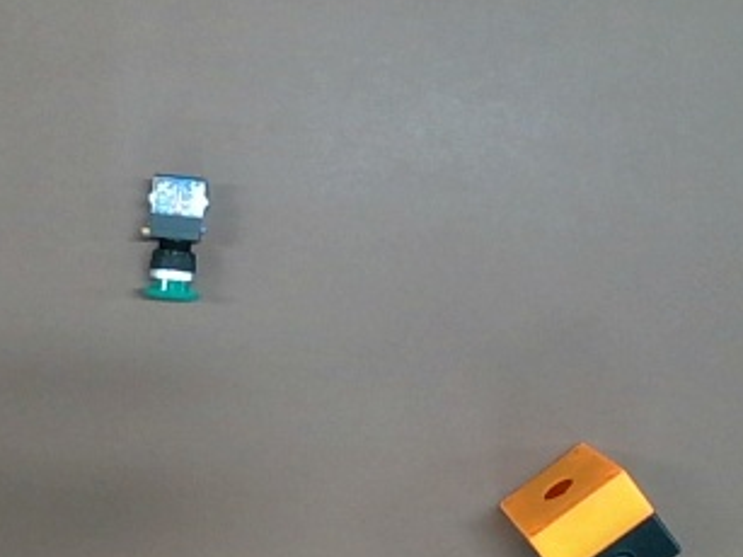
Tell me how wide the orange block is. [cm] A rough figure will do. Leave out the unit.
=> 7
